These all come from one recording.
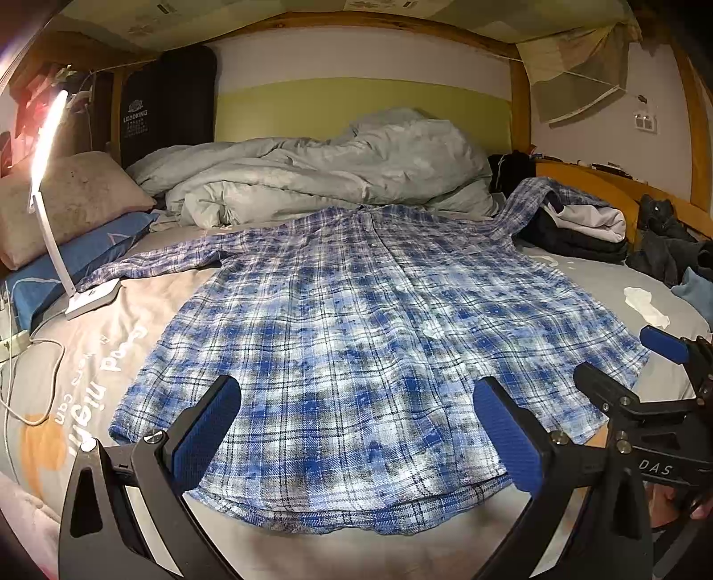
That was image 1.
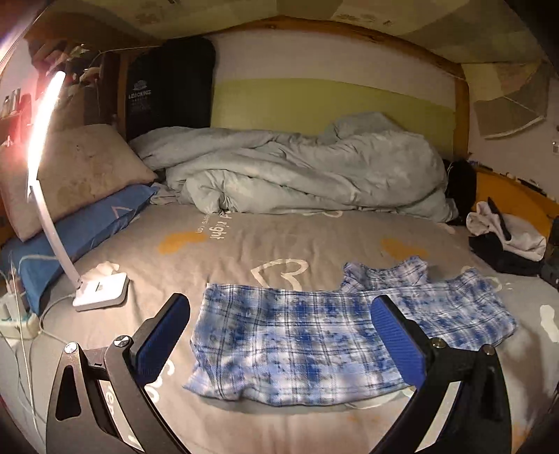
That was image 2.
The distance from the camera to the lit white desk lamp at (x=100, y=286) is 29.6 cm.
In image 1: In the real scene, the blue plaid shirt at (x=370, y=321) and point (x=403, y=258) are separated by 19.8 cm, point to point.
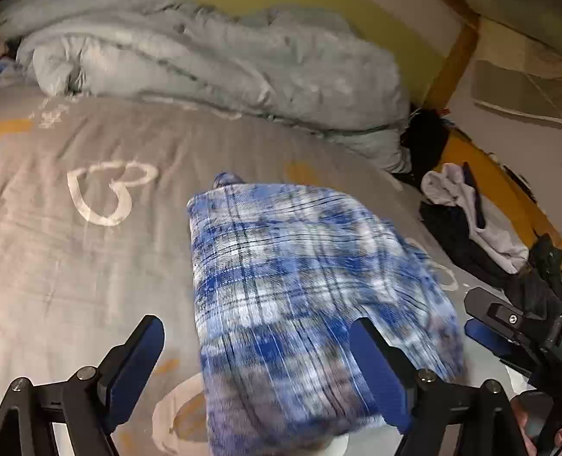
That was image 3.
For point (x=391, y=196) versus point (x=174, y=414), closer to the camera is point (x=174, y=414).
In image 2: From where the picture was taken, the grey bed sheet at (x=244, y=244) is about 52.6 cm away.
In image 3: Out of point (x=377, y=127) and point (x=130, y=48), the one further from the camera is point (x=377, y=127).
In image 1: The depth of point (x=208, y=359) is 24.4 cm.
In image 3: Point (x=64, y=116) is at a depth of 32.0 cm.
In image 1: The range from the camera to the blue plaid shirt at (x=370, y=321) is 30.1 cm.
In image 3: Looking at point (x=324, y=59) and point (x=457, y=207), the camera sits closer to point (x=457, y=207).
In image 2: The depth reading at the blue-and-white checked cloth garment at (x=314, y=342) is 23.9 cm.
